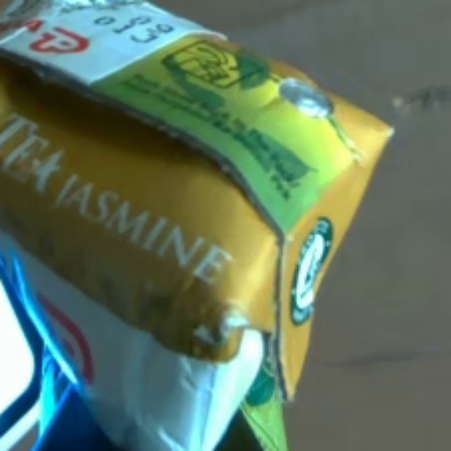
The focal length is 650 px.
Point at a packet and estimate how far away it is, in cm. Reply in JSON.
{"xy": [151, 161], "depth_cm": 6.6}
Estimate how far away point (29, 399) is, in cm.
21.4
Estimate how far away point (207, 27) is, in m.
0.25
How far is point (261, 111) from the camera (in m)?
0.07
